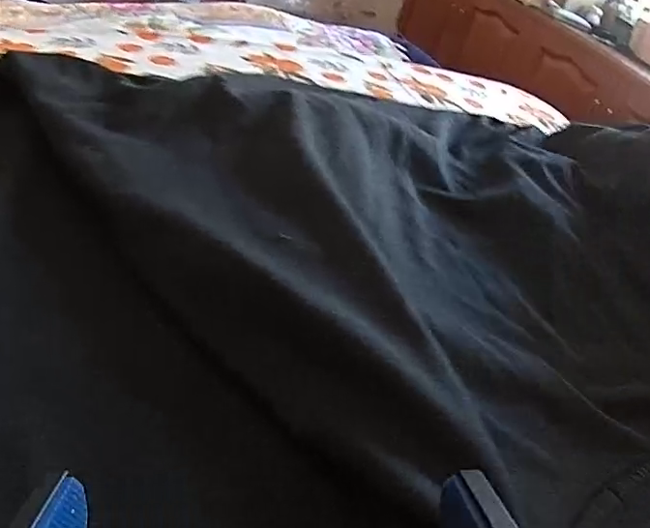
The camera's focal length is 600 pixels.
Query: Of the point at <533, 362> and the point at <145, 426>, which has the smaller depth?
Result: the point at <145, 426>
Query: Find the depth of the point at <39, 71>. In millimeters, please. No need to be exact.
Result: about 270 mm
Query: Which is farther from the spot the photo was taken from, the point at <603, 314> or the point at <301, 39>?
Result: the point at <301, 39>
